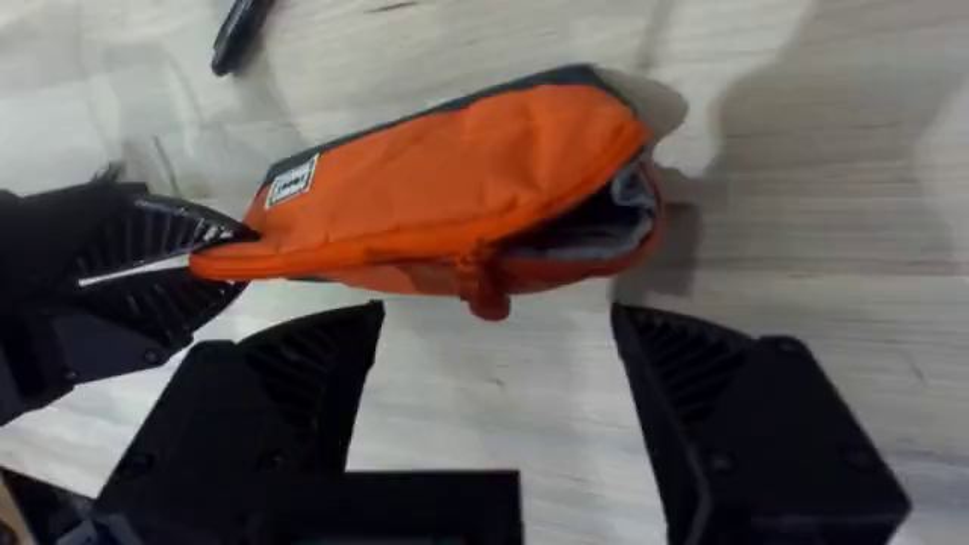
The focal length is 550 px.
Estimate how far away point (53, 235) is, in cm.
23.8
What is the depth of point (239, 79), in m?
0.328
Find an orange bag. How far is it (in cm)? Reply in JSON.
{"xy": [482, 202], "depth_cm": 19.3}
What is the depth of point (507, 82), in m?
0.259
